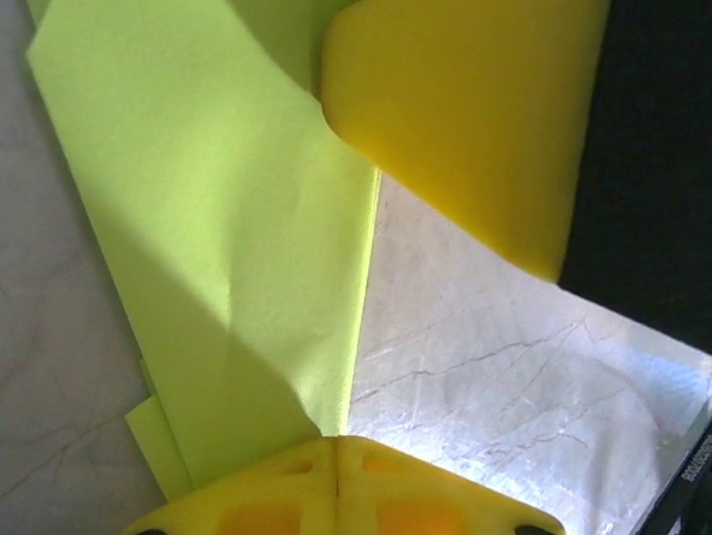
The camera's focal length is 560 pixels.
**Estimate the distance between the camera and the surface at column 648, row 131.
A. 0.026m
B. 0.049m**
B

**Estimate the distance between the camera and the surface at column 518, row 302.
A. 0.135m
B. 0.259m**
A

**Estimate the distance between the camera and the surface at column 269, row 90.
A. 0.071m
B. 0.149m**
A

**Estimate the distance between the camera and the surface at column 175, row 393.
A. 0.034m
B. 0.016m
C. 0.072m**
C

